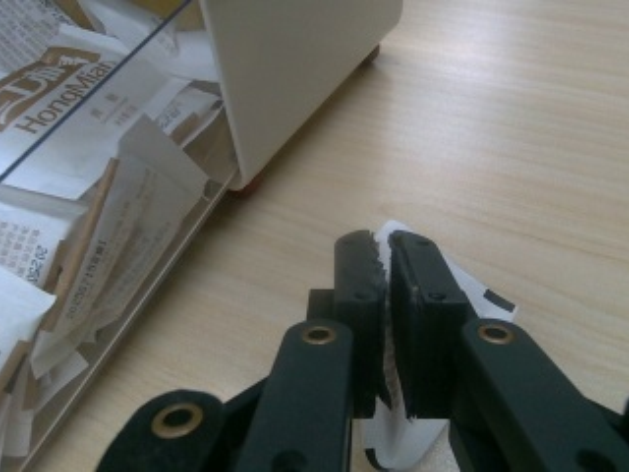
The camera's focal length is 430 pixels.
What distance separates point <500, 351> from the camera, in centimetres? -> 6 centimetres
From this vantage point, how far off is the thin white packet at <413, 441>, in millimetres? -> 89 millimetres
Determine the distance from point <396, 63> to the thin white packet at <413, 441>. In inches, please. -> 8 inches
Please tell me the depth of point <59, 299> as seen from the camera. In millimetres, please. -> 102 millimetres
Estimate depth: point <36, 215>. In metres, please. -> 0.11 metres
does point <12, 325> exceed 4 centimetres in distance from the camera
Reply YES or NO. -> YES
